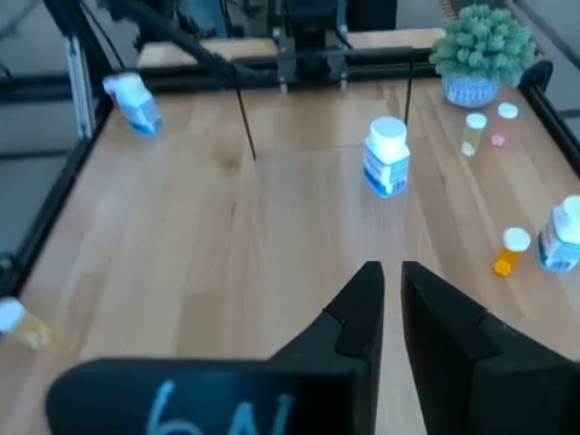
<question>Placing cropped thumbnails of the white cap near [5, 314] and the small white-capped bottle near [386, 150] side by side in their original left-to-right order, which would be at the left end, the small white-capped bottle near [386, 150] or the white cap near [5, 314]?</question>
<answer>The white cap</answer>
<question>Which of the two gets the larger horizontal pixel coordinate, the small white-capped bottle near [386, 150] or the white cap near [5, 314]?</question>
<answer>The small white-capped bottle</answer>
